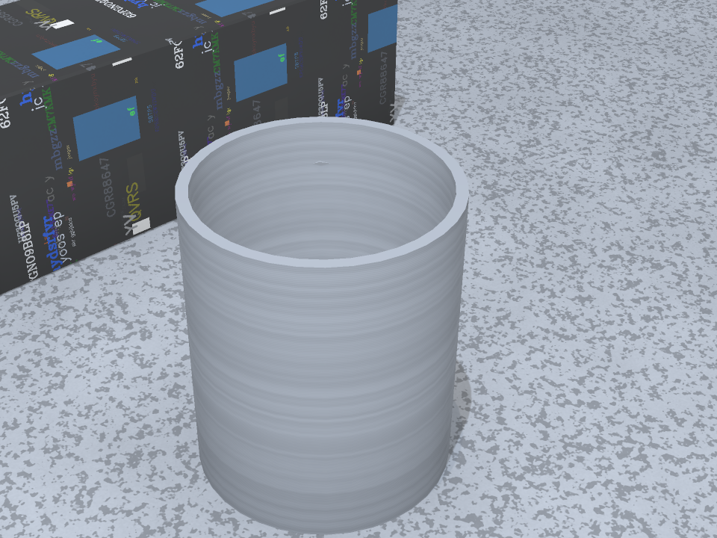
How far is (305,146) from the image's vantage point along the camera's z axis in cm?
29.6

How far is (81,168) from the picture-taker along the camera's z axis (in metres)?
0.367

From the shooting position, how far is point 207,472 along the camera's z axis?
299 mm

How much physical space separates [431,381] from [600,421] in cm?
7.2

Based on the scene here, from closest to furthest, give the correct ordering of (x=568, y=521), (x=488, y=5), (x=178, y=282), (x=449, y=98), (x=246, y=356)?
1. (x=246, y=356)
2. (x=568, y=521)
3. (x=178, y=282)
4. (x=449, y=98)
5. (x=488, y=5)

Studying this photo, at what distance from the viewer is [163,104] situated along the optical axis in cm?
37.9

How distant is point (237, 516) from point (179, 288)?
0.103 meters

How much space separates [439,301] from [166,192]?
165 mm

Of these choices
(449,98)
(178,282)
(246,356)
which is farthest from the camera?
(449,98)

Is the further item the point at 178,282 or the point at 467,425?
the point at 178,282

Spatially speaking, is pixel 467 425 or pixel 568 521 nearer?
pixel 568 521

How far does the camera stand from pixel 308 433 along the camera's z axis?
10.46 inches

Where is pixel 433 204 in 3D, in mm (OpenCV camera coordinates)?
(19, -16, 287)

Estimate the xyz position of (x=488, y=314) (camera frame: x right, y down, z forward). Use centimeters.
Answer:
(4.2, 1.5, 36.2)

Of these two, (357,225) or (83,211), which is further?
(83,211)

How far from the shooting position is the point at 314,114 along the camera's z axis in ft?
1.414

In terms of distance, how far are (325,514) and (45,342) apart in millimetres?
116

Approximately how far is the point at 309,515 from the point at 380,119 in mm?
216

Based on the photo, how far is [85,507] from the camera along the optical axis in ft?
0.958

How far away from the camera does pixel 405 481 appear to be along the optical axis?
0.285 metres

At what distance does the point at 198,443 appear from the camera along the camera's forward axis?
30.4cm

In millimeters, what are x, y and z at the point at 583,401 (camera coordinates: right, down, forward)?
(65, 38, 328)

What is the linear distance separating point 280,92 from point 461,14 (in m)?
0.182
